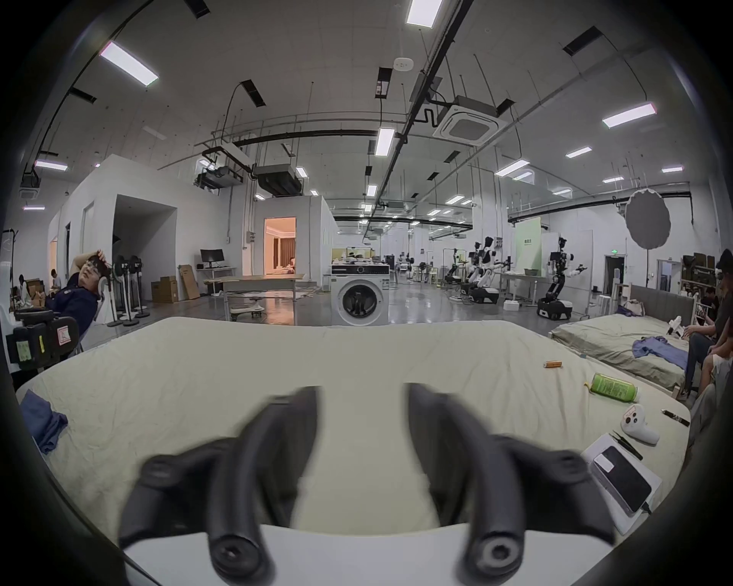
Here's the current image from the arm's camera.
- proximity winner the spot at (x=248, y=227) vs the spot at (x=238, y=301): spot at (x=238, y=301)
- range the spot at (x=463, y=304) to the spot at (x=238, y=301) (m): 5.37
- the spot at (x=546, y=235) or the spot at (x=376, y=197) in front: spot at (x=546, y=235)
